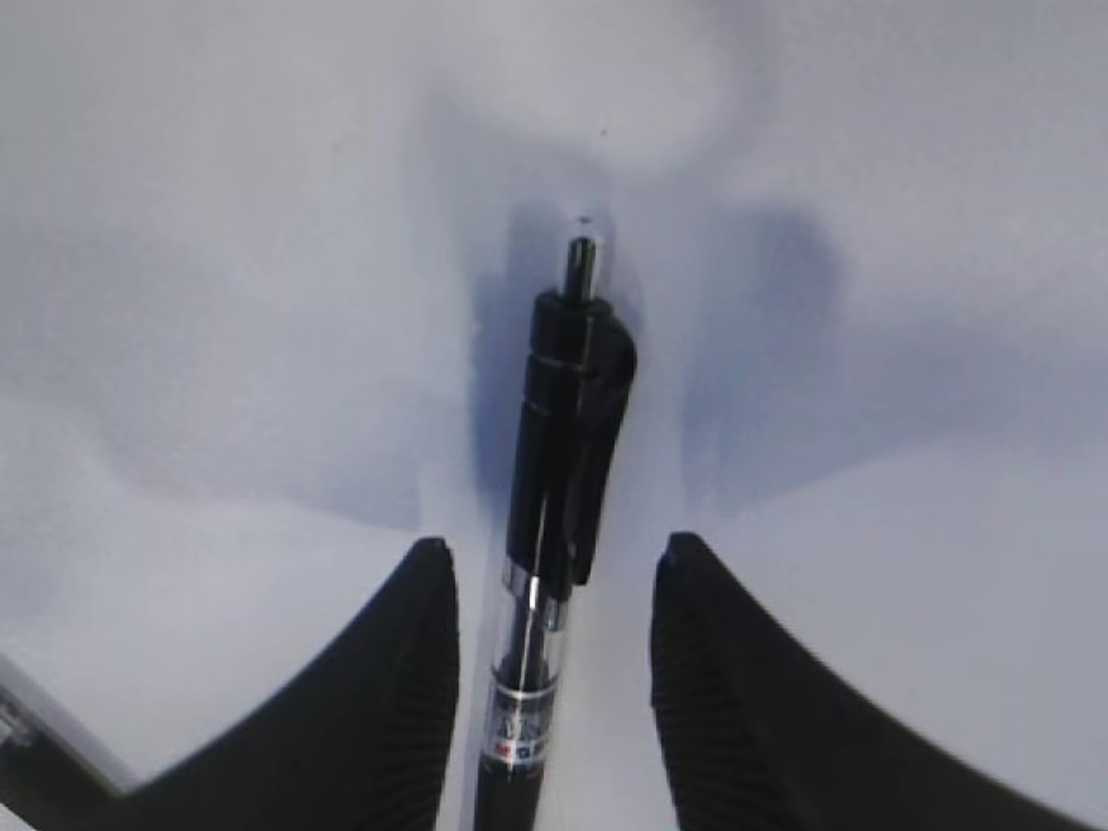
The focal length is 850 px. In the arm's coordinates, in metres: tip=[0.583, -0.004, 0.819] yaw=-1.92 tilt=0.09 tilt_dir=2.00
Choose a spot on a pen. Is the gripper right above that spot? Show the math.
Pen: at (551, 573)
Where the gripper would land: (551, 518)
Offset right in the picture ~ 0.000 m
Offset up in the picture ~ -0.011 m
Picture right, in the arm's axes = (cos(yaw), sin(yaw)) = (cos(-1.92), sin(-1.92)) = (-0.342, -0.940)
Picture up, in the arm's axes = (-sin(yaw), cos(yaw)) = (0.940, -0.342)
Move = offset right * picture right + offset up * picture up = 0.000 * (-0.342, -0.940) + (-0.011) * (0.940, -0.342) = (-0.010, 0.004) m
Goal = tip + move = (0.583, -0.004) + (-0.010, 0.004) = (0.573, 0.000) m
Length of the move = sqrt((-0.010)**2 + 0.004**2) = 0.011 m
Lined up (within 0.02 m)? 0.011 < 0.02, so yes
